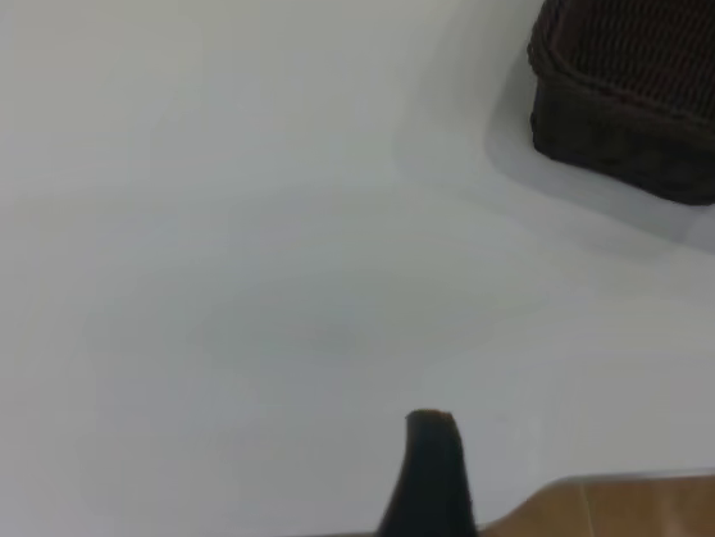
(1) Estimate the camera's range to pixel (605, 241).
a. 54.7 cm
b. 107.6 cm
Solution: a. 54.7 cm
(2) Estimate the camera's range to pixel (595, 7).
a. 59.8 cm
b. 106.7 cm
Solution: a. 59.8 cm
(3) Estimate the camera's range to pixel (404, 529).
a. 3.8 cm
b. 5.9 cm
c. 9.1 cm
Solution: c. 9.1 cm
